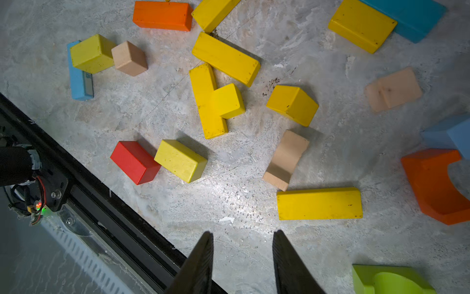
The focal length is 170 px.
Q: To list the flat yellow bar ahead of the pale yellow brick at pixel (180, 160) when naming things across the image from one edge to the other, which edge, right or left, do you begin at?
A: right
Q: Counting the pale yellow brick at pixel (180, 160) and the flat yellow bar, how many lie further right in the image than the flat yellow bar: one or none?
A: none
